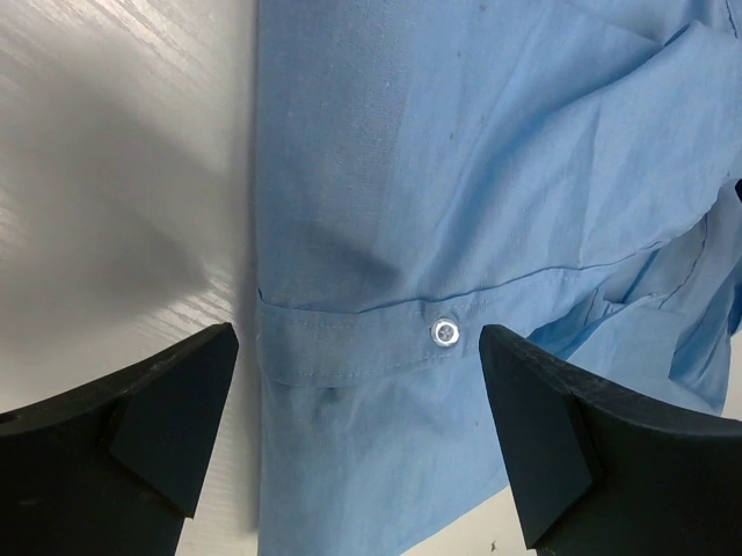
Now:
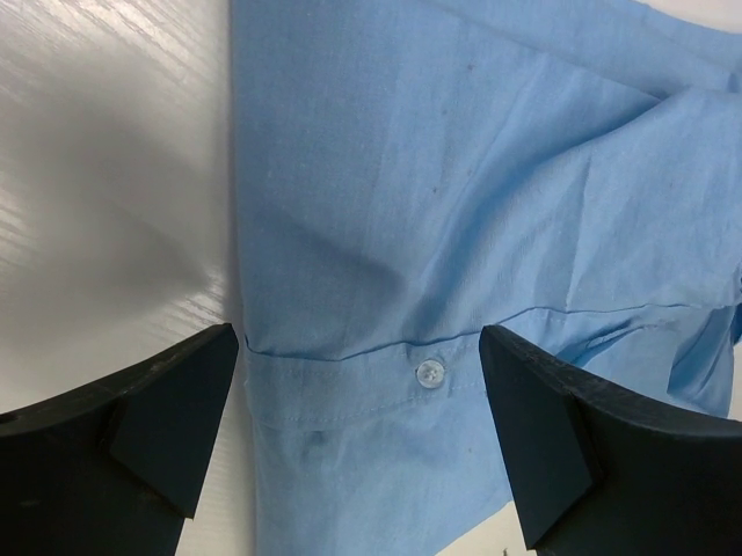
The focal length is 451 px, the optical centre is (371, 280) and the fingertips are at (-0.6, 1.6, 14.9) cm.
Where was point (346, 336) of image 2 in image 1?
[363, 288]
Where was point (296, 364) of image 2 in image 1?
[311, 316]
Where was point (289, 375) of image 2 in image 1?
[304, 328]
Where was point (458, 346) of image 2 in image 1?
[471, 303]
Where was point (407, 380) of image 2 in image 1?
[421, 339]
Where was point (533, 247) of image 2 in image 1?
[546, 203]
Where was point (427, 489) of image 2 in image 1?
[435, 459]
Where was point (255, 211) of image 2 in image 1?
[275, 153]
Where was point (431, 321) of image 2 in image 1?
[446, 276]
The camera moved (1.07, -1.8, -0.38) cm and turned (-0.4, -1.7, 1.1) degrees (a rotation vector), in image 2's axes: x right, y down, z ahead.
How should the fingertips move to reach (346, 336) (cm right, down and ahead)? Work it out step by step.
Same point in image 1: (363, 288)
Lens distortion: small
Without the rotation = (363, 288) rotated by (0.4, 1.7, -1.1) degrees = (377, 285)
Disparity in y = 285 − 336 = -51 px
Pixels from centre = 285 − 280 = 5 px
Depth = (focal length × move down − pixels from centre × move ahead) ÷ disparity = (451 × (-1.8) − 5 × (-0.38)) ÷ (-51) = (-811.8 − (-1.9)) ÷ (-51) = -809.9 ÷ (-51) = 15.9 cm
Right of the camera = (x − centre x) × depth ÷ focal length = (346 − 371) × 15.9 ÷ 451 = -0.9 cm
Down from the camera = (y − centre y) × depth ÷ focal length = (336 − 280) × 15.9 ÷ 451 = 2.0 cm
Offset = (right, down, depth) − fingertips = (-0.9, 2.0, 15.9) − (-0.6, 1.6, 14.9) = (-0.3, 0.4, 1.0) cm
Between the fingers? yes
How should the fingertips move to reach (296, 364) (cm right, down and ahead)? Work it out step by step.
Same point in image 1: (311, 316)
Lens distortion: small
Without the rotation = (311, 316) rotated by (0.4, 1.7, -1.1) degrees = (325, 314)
Disparity in y = 314 − 364 = -50 px
Pixels from centre = 314 − 280 = 34 px
Depth = (focal length × move down − pixels from centre × move ahead) ÷ disparity = (451 × (-1.8) − 34 × (-0.38)) ÷ (-50) = (-811.8 − (-12.92)) ÷ (-50) = -798.88 ÷ (-50) = 16.0 cm
Right of the camera = (x − centre x) × depth ÷ focal length = (296 − 371) × 16.0 ÷ 451 = -2.7 cm
Down from the camera = (y − centre y) × depth ÷ focal length = (364 − 280) × 16.0 ÷ 451 = 3.0 cm
Offset = (right, down, depth) − fingertips = (-2.7, 3.0, 16.0) − (-0.6, 1.6, 14.9) = (-2.1, 1.4, 1.1) cm
Between the fingers? maybe
